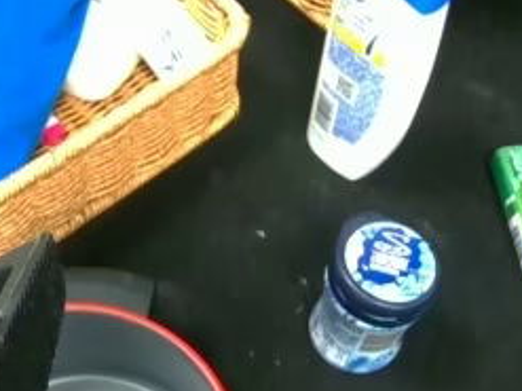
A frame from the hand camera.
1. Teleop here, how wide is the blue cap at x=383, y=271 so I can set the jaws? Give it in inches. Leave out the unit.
2
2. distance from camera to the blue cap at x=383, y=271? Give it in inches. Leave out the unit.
11
